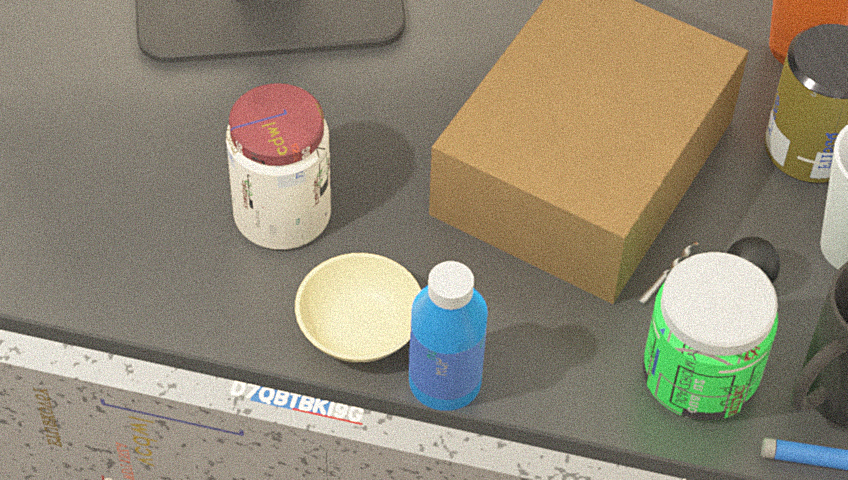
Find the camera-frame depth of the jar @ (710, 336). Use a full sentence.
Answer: By my estimate, the jar @ (710, 336) is 1.28 meters from the camera.
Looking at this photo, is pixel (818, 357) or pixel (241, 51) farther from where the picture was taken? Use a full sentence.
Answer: Between pixel (818, 357) and pixel (241, 51), the object deeper in the scene is pixel (241, 51).
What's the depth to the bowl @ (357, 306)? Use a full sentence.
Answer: Along the camera's viewing axis, the bowl @ (357, 306) is 1.40 meters out.
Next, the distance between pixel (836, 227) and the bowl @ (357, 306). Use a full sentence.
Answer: The straight-line distance between pixel (836, 227) and the bowl @ (357, 306) is 0.36 meters.
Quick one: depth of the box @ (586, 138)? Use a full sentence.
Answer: Looking through the camera, the box @ (586, 138) is about 1.40 meters away.
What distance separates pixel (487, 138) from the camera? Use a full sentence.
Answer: The camera is separated from pixel (487, 138) by 1.39 meters.
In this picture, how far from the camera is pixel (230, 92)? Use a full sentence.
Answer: The range from the camera to pixel (230, 92) is 1.52 meters.
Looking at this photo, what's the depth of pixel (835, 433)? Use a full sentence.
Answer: Measured from the camera, pixel (835, 433) is 1.35 meters away.
